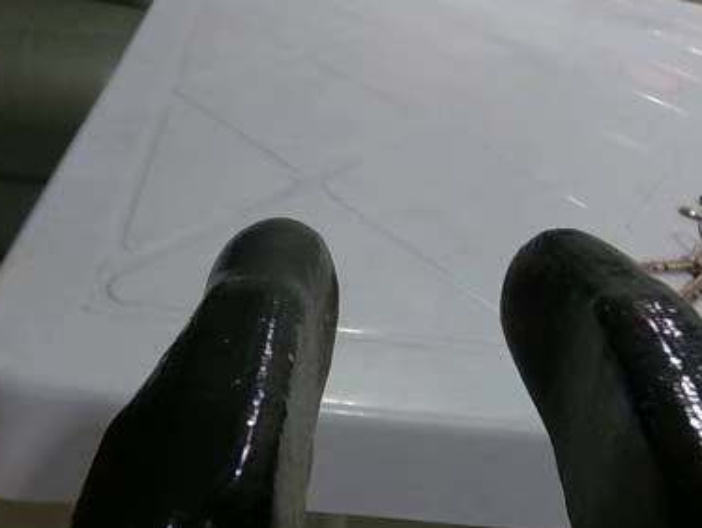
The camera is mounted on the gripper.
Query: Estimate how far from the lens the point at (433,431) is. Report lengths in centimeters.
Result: 20.9 cm
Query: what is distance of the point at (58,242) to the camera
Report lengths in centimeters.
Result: 24.7 cm
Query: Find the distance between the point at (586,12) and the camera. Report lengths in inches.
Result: 30.6 in
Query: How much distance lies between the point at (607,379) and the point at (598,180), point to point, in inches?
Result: 13.1 in
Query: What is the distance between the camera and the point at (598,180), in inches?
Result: 15.2 in
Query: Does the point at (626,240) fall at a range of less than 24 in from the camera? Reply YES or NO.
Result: YES
